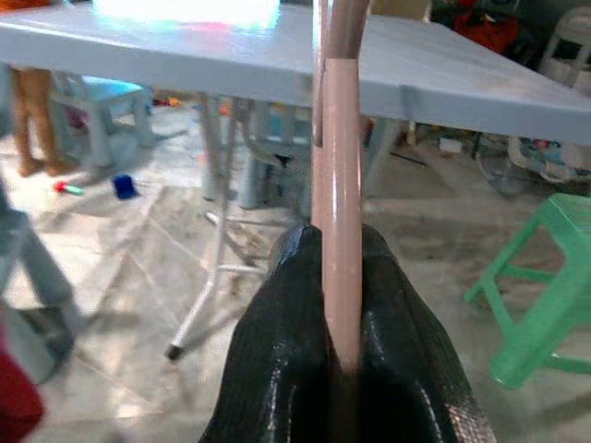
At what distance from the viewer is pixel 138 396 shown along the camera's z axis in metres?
0.84

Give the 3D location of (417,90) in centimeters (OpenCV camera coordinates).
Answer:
(15.2, -15.8, 46.4)

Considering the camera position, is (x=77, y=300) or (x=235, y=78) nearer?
(x=235, y=78)

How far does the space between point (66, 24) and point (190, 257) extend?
79.8 cm

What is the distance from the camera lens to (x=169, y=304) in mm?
1030

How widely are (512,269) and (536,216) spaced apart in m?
0.22

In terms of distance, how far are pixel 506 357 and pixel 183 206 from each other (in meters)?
1.11

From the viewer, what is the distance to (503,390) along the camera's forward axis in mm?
941

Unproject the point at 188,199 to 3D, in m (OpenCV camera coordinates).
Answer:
(-0.402, -0.068, 1.410)

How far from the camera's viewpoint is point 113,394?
835mm

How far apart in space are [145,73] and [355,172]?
47.3 cm

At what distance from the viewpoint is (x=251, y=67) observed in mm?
457

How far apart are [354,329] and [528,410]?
1.11m

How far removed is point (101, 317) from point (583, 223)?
1202mm

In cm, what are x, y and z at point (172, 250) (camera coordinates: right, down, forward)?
(-39.3, 10.4, 119.2)

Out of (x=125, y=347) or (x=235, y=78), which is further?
(x=125, y=347)

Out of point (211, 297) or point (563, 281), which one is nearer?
point (563, 281)

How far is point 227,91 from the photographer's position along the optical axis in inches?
18.53

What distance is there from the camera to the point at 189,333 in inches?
38.09

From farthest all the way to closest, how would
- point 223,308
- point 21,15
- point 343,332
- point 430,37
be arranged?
point 223,308
point 430,37
point 21,15
point 343,332

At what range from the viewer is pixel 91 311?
3.222 ft

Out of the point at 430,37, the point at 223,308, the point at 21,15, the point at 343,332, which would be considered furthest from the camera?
the point at 223,308

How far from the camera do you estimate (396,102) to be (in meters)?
0.47
